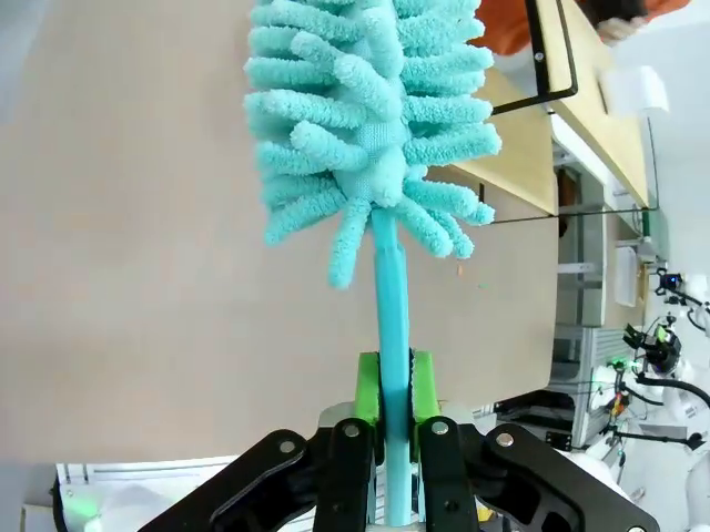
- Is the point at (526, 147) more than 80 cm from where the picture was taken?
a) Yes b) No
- b)
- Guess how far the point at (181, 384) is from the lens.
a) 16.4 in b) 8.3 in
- a)
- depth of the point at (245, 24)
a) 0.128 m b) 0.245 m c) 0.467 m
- c)
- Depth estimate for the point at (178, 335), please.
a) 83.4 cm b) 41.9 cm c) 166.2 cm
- b)
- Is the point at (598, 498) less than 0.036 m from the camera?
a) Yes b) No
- b)
